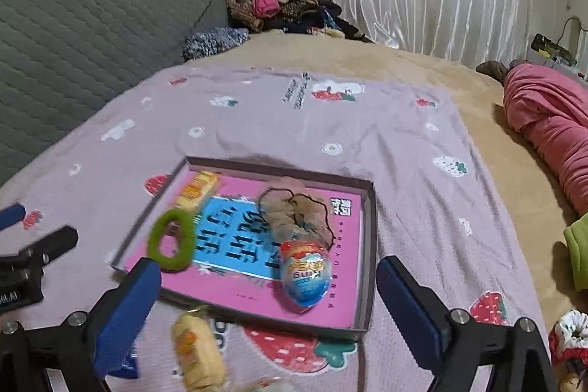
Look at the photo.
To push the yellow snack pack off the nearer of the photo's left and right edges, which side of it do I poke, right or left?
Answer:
right
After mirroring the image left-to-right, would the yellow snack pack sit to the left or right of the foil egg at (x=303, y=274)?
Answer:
right
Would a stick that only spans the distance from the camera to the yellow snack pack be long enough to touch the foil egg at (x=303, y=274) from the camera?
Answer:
yes
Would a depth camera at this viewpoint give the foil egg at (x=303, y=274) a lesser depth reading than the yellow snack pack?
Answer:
yes
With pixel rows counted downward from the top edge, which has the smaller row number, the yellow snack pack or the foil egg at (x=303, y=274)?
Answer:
the yellow snack pack
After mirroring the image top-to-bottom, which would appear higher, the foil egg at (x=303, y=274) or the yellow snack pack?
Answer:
the foil egg
